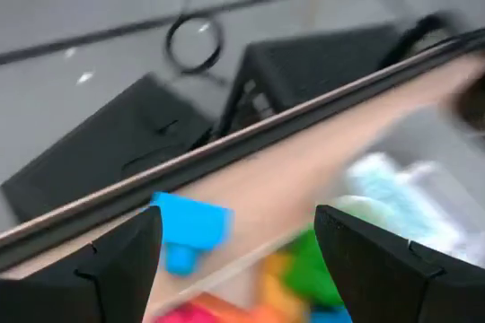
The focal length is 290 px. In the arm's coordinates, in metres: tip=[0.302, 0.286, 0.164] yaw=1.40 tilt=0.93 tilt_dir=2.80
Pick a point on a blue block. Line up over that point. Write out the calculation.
Blue block: pixel (196, 221)
Spot straight below the gripper: (182, 285)
Offset right in the picture ≈ 0.004 m
Offset up in the picture ≈ 0.042 m
Picture right, in the arm's axes = (cos(yaw), sin(yaw)) = (cos(1.40), sin(1.40)) = (0.170, 0.985)
Picture up, in the arm's axes = (-sin(yaw), cos(yaw)) = (-0.985, 0.170)
Move = offset right * picture right + offset up * picture up = 0.004 * (0.170, 0.985) + 0.042 * (-0.985, 0.170) = (-0.041, 0.011) m
Goal = tip + move = (0.302, 0.286) + (-0.041, 0.011) = (0.261, 0.297) m
Length of the move = sqrt((-0.041)^2 + 0.011^2) = 0.042 m
Already lined up (within 0.02 m)? 0.042 >= 0.02, so no
